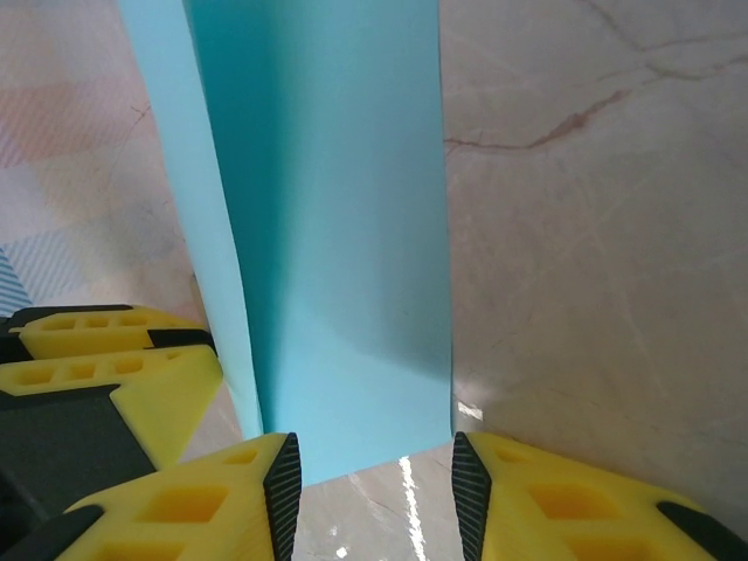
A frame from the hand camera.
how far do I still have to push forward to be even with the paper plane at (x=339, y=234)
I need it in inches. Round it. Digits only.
1
